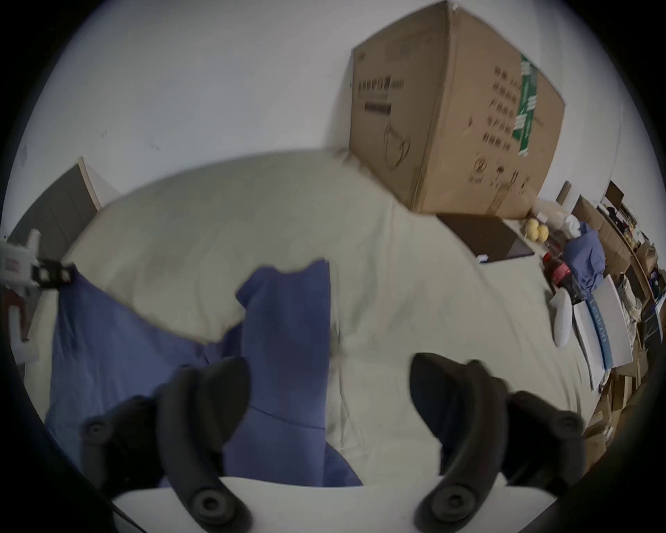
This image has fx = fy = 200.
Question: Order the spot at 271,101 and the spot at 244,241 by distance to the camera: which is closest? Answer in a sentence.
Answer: Between the spot at 271,101 and the spot at 244,241, the one that comes first in depth is the spot at 244,241.

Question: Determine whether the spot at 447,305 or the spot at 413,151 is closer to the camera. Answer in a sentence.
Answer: Checking the spot at 447,305 against the spot at 413,151, the one with less depth is the spot at 447,305.

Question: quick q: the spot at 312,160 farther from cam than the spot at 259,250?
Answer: yes

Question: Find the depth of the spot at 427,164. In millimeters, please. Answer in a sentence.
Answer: The camera sees the spot at 427,164 at a depth of 317 mm.

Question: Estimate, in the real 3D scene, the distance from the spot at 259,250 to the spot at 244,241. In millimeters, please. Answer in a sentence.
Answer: The real-world distance between the spot at 259,250 and the spot at 244,241 is approximately 39 mm.

